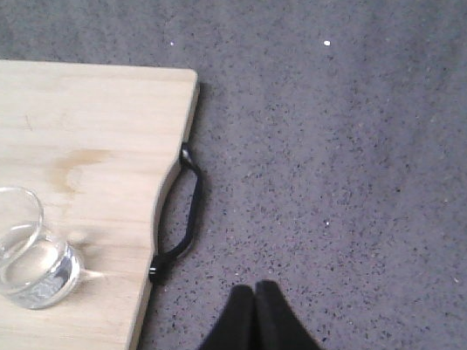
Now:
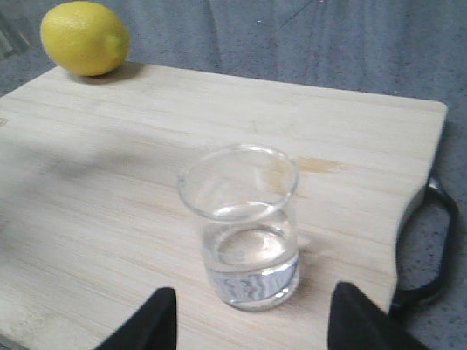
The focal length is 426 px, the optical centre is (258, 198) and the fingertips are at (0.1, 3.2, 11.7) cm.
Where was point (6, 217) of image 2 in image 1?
out of view
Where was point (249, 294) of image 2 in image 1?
[40, 298]
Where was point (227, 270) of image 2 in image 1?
[15, 288]
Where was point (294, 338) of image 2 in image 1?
[79, 318]
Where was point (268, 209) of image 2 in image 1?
[32, 231]
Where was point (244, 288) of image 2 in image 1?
[35, 295]
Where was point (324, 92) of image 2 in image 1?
[91, 70]
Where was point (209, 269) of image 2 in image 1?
[4, 294]
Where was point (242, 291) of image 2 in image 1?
[34, 298]
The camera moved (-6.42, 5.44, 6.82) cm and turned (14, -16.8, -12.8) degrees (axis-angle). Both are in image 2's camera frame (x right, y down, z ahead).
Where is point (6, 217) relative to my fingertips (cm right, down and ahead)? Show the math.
In image 1: out of view, so can't triangulate
Depth by eye ~ 25.8 cm
Right of the camera ~ -15.1 cm
Down from the camera ~ 1.1 cm
From the fingertips = (right, down, depth) - fingertips = (-15.1, 1.1, 25.8) - (0.1, 3.2, 11.7) = (-15.2, -2.1, 14.1) cm
Between the fingers? no
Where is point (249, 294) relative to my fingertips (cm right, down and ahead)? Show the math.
In image 1: (40, 298)
Lens distortion: small
Without the rotation = (40, 298) rotated by (-14, 16.8, 12.8) degrees = (143, 361)
Shift in x = 143 - 249 = -106 px
Pixels from centre = 143 - 258 = -115 px
Depth = (focal length * move right - pixels from centre * move ahead) / shift = (426 * (-6.42) - (-115) * 6.82) / (-106) = (-2734.92 - (-784.3)) / (-106) = -1950.62 / (-106) = 18.4 cm
Right of the camera = (x - centre x) * depth / focal length = (249 - 258) * 18.4 / 426 = -0.4 cm
Down from the camera = (y - centre y) * depth / focal length = (294 - 198) * 18.4 / 426 = 4.1 cm
From the fingertips = (right, down, depth) - fingertips = (-0.4, 4.1, 18.4) - (0.1, 3.2, 11.7) = (-0.5, 0.9, 6.7) cm
Between the fingers? no
